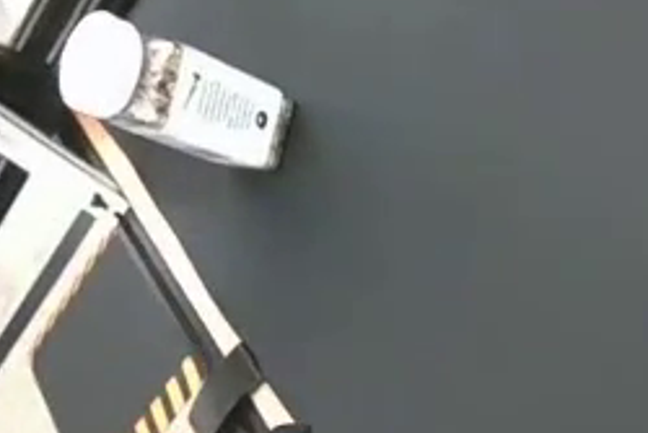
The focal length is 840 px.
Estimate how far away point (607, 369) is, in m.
0.331
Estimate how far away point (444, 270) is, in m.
0.379
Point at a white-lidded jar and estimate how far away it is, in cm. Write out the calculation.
Pixel: (138, 81)
Edges: (63, 50), (283, 134)
Apparent size = √((283 − 63)² + (134 − 50)²) = 235 px
Actual size ≈ 11.0 cm
Depth = focal length × actual size ÷ apparent size = 840 × 11.0 ÷ 235 = 39.3 cm
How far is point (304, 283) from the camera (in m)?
0.427
